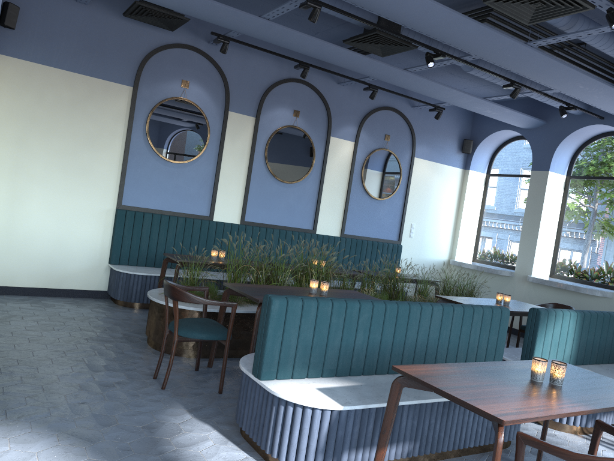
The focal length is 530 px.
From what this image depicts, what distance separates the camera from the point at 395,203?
9097 millimetres

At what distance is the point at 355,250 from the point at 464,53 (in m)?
3.46

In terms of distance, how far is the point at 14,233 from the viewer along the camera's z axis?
613 centimetres

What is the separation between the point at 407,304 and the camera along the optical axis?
12.1 ft

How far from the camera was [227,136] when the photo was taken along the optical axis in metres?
7.37

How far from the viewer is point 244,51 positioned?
24.1ft

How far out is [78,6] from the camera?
20.4 feet

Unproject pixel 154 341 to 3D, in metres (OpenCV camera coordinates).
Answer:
(-1.40, 1.02, 4.89)

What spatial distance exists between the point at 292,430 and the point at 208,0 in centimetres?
438

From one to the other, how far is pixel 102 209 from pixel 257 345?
4.20 metres

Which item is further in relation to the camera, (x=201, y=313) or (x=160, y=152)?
(x=160, y=152)

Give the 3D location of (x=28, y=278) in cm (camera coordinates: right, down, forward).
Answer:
(-328, 56, 626)

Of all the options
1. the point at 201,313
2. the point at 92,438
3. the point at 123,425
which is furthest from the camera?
the point at 201,313

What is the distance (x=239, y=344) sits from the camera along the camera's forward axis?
5026mm

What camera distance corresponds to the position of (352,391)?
10.5ft

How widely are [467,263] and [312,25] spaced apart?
4.80 metres

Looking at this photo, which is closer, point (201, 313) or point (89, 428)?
point (89, 428)

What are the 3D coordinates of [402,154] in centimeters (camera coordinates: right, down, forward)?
(163, -129, 906)

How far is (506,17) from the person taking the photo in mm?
5560

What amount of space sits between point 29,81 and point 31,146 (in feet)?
2.39

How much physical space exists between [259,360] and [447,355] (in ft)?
5.06

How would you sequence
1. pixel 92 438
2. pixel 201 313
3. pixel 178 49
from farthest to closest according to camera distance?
pixel 178 49
pixel 201 313
pixel 92 438
